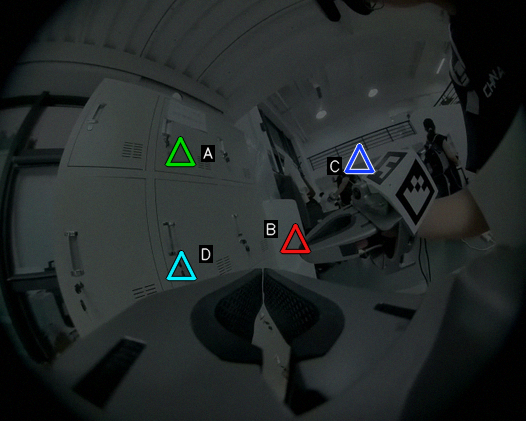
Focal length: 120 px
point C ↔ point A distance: 6.803 meters
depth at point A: 0.424 meters
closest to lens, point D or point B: point D
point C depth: 4.744 meters
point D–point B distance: 0.836 meters
